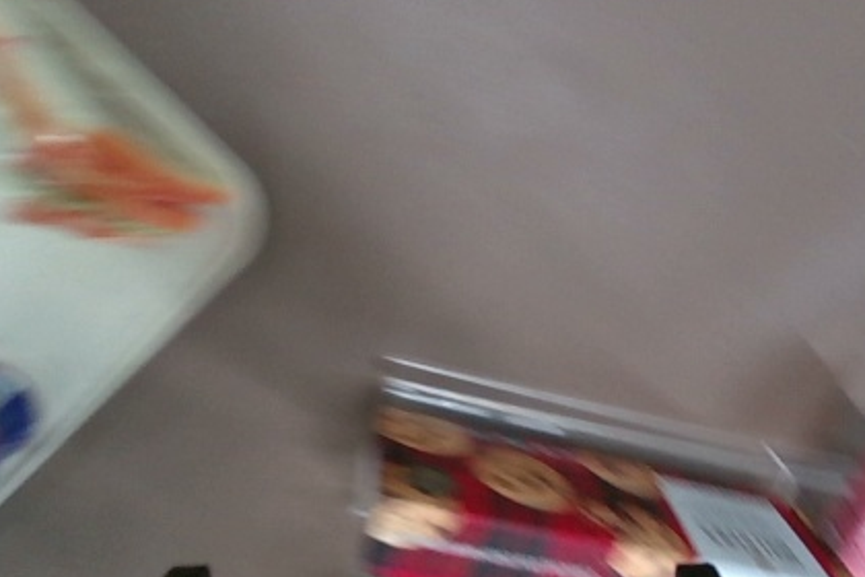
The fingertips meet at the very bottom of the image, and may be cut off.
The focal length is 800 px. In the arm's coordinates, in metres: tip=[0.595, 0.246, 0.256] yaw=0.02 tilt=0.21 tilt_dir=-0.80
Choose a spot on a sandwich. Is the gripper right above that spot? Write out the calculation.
Sandwich: at (62, 145)
Spot straight below the gripper: (409, 265)
Error right in the image ≈ -0.156 m
Error up in the image ≈ 0.067 m
Image right, in the arm's axes = (cos(yaw), sin(yaw)) = (cos(0.02), sin(0.02)) = (1.000, 0.020)
Image up, in the arm's axes = (-sin(yaw), cos(yaw)) = (-0.020, 1.000)
Move = error right × image right + error up × image up = -0.156 × (1.000, 0.020) + 0.067 × (-0.020, 1.000) = (-0.157, 0.064) m
Target = tip + move = (0.595, 0.246) + (-0.157, 0.064) = (0.438, 0.310) m
Distance to move = √((-0.157)² + 0.064²) = 0.170 m
Lined up (within 0.02 m)? 0.170 ≥ 0.02, so no
